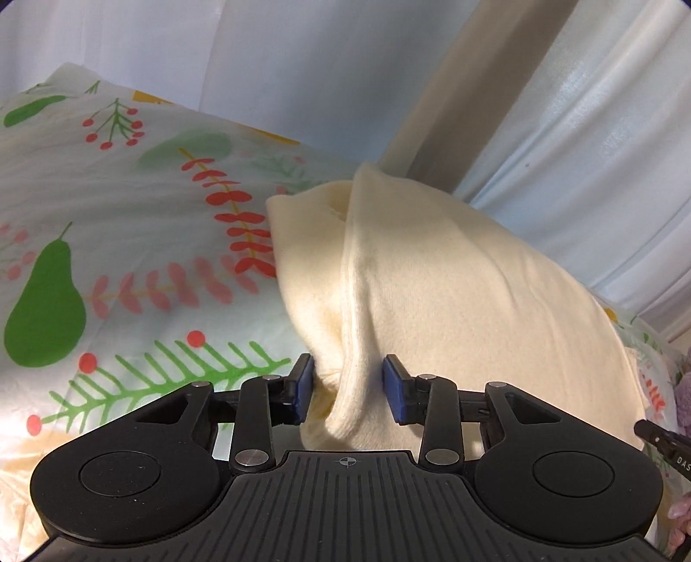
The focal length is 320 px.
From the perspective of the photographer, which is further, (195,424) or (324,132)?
(324,132)

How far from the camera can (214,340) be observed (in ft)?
0.504

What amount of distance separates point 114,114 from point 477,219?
1.236 feet

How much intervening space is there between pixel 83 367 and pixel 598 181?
1.759 feet

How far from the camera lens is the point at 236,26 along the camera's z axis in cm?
22.5

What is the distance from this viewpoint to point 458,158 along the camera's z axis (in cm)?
33.4

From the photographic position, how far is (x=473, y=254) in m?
0.255

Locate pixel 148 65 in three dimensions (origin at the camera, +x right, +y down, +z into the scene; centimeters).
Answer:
(-22.6, -25.0, 25.4)

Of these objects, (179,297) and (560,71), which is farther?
(560,71)

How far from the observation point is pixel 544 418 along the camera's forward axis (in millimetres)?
70

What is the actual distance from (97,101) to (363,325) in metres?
0.351

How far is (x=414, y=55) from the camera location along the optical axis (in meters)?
0.248

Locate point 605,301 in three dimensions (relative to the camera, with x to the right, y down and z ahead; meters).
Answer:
(0.468, 0.030, 0.443)

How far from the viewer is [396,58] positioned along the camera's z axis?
0.830 ft

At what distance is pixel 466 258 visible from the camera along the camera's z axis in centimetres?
24.7

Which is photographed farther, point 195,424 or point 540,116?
point 540,116

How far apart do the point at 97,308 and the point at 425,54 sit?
331mm

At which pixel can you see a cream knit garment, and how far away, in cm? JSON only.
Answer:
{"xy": [454, 303], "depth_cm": 20.6}
